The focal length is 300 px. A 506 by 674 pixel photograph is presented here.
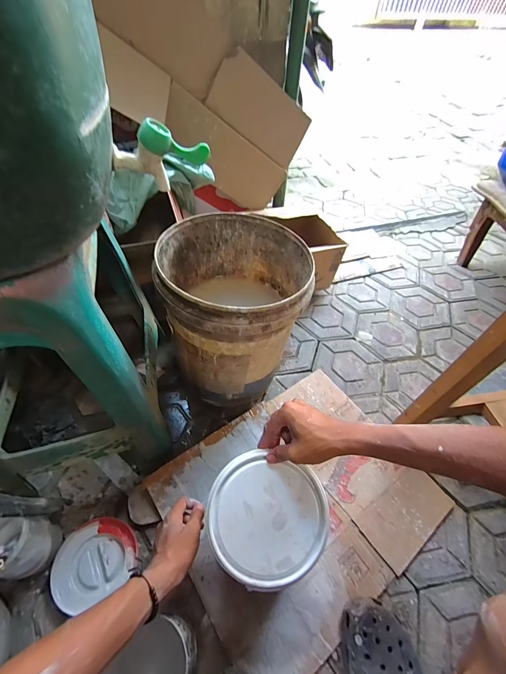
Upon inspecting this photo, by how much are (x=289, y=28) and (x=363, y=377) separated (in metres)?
0.944

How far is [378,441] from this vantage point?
36.9 centimetres

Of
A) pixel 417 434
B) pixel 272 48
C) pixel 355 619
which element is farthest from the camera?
pixel 272 48

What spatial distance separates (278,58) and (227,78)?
6.49 inches

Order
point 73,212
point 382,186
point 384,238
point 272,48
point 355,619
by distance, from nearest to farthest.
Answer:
point 73,212 < point 355,619 < point 272,48 < point 384,238 < point 382,186

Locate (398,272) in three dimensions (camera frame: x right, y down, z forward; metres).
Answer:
(0.585, -0.258, 1.217)

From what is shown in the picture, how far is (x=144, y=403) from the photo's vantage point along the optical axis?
560 millimetres

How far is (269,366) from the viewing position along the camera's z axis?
0.684m

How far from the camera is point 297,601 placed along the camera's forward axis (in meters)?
0.553

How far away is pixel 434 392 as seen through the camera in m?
0.594

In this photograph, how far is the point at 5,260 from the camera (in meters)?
0.300

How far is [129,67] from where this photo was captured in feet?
2.175

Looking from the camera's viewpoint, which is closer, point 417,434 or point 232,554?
point 417,434

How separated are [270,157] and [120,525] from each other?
1030 mm

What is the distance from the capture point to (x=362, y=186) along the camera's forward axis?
1.794 m

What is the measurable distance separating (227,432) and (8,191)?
1.930 feet

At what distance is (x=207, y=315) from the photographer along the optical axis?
1.642 ft

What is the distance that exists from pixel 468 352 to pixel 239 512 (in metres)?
0.444

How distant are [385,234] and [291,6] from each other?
89.4 centimetres

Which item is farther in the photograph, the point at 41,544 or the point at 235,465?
the point at 41,544

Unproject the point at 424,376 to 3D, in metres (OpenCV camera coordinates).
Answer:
(0.509, 0.117, 0.896)

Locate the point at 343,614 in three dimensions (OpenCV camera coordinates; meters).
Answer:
(0.158, 0.487, 0.530)

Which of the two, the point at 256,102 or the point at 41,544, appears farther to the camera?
the point at 256,102
